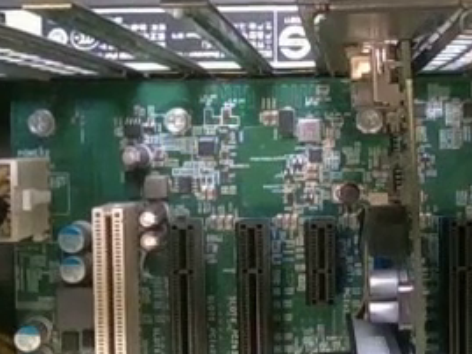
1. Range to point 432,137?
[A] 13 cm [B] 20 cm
B
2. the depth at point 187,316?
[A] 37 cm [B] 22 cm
B
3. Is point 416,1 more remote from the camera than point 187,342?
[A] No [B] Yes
A
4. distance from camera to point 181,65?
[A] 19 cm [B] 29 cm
A
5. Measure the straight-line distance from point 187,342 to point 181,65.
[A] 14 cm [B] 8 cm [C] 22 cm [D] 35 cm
B
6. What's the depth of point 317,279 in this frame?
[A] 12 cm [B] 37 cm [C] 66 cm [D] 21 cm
D
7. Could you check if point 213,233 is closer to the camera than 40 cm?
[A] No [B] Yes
B
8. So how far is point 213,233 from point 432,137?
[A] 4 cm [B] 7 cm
B
